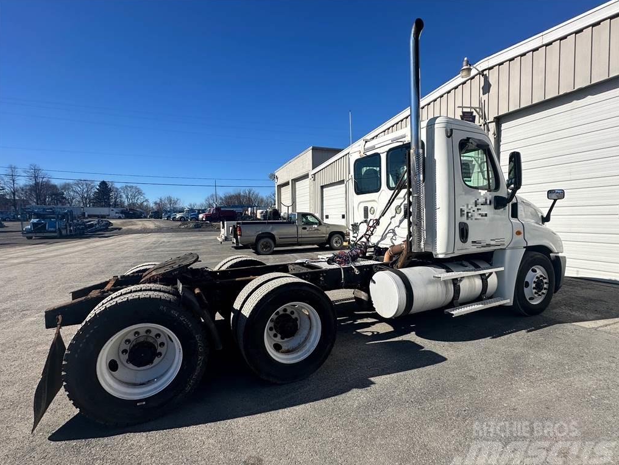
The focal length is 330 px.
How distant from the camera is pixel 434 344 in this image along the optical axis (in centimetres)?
428

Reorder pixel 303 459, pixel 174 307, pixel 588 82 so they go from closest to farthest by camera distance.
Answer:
1. pixel 303 459
2. pixel 174 307
3. pixel 588 82

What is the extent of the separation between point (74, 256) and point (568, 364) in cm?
1756

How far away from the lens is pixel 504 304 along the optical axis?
486 centimetres

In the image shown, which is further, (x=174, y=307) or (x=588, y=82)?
(x=588, y=82)

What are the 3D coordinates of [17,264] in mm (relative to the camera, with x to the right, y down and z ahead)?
(-11238, 1230, 12581)

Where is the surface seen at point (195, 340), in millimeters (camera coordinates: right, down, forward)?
(-1022, 967, 2945)

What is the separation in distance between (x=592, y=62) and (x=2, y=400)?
1162cm

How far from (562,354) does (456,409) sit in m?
2.04

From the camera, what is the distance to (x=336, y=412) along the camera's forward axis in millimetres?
2847

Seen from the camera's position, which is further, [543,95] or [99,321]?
[543,95]

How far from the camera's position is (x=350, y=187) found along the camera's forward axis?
6258mm

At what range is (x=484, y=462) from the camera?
7.37 feet

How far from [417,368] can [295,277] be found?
1665 mm

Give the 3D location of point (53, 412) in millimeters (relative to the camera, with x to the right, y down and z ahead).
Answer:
(-2265, 1589, 2901)

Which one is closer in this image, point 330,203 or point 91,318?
point 91,318

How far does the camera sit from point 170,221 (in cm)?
5760

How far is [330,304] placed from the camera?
363 centimetres

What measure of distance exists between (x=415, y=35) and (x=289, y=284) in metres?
3.45

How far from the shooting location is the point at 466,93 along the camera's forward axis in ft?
34.2

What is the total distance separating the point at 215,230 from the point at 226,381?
1410 inches

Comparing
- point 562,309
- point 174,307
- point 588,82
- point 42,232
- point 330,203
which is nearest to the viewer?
point 174,307

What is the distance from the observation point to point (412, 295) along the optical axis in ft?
13.7
